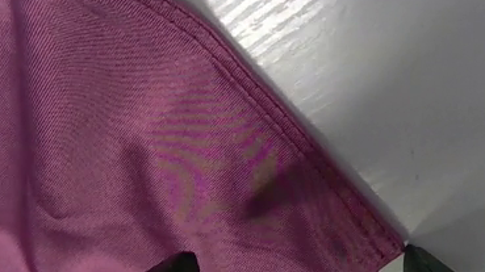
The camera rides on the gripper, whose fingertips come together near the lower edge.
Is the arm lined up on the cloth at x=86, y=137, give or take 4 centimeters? No.
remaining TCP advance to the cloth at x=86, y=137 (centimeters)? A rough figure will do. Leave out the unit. 3
